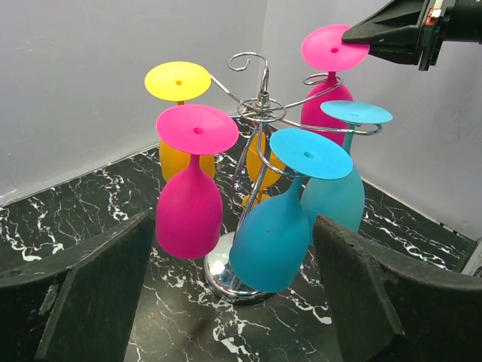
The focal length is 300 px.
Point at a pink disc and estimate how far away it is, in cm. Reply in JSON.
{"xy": [324, 49], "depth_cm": 34.2}
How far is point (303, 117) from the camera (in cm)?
41.7
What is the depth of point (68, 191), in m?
0.664
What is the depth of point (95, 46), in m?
0.615
